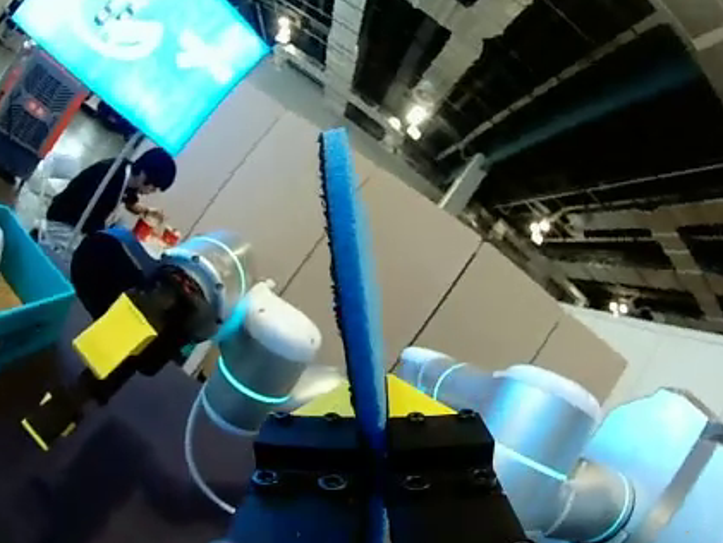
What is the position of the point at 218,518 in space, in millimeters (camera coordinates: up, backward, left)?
(-463, -524, 267)

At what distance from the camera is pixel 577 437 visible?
265 millimetres

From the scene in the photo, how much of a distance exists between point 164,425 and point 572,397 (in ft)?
2.51

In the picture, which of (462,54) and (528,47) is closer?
(528,47)

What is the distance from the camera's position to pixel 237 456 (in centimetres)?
75.4

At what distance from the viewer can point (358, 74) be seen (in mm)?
7943

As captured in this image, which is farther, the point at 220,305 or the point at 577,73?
the point at 577,73

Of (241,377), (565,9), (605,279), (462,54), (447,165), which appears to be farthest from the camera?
(447,165)

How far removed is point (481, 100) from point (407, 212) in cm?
568.4

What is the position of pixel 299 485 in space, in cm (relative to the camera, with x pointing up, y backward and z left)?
(-5.1, -7.4, 1.5)

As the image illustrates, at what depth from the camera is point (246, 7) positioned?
7.08m

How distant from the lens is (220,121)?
229.3cm

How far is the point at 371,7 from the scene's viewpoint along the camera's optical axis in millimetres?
5591

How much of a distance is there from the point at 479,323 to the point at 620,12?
4653mm

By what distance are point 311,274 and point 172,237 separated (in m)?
0.85

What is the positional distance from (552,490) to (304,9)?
9329 millimetres

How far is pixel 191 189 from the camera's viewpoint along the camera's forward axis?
7.372 feet

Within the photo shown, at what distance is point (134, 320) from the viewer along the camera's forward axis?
199 millimetres

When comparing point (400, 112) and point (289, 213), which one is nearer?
point (289, 213)

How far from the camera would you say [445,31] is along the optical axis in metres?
5.39

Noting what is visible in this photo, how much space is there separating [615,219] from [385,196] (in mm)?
6794

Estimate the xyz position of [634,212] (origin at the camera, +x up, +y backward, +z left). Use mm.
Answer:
(1062, -5731, -5475)

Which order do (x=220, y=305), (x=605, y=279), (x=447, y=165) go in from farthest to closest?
(x=447, y=165)
(x=605, y=279)
(x=220, y=305)
